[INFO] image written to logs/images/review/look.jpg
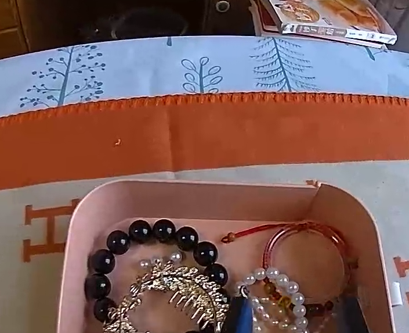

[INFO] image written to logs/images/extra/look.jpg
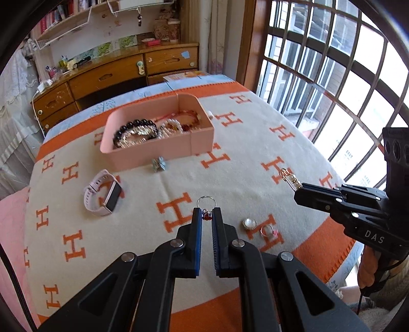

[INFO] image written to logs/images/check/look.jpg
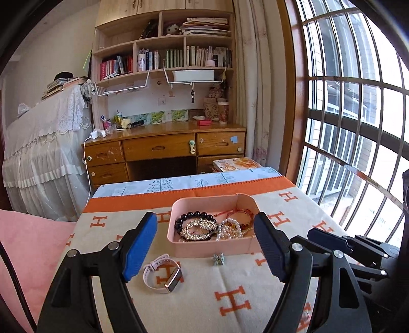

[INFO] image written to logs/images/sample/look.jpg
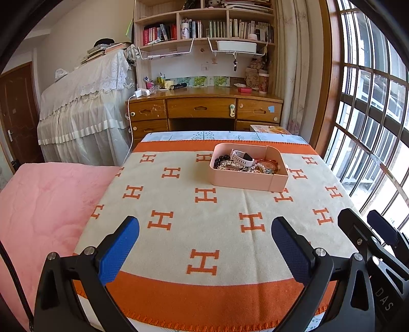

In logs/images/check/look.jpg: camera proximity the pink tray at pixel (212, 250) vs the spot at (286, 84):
the pink tray at pixel (212, 250)
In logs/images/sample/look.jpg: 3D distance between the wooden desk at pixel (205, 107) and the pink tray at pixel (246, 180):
852 millimetres
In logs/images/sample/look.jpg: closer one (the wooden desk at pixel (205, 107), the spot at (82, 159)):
the wooden desk at pixel (205, 107)
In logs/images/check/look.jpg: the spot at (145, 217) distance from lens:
105 millimetres
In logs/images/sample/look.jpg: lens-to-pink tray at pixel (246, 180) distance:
334 millimetres
